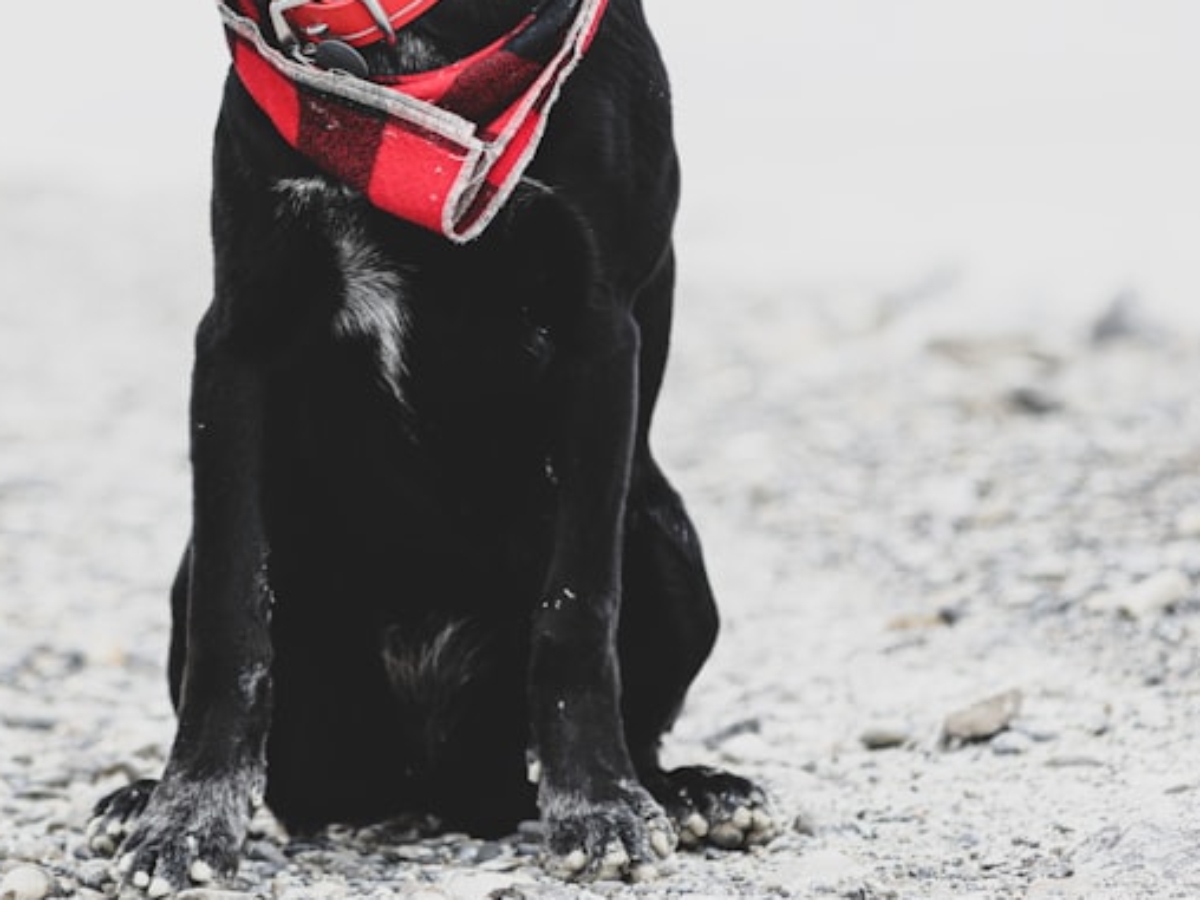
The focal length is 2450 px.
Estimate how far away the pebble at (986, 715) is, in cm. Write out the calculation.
Opposite edges: (939, 737), (1021, 706)
Physical size ≈ 21.6 cm
Size in pixels = sqrt((1021 - 939)^2 + (737 - 706)^2) = 88 px
Depth = focal length * physical size / size in pixels = 2450 * 21.6 / 88 = 601.4 cm
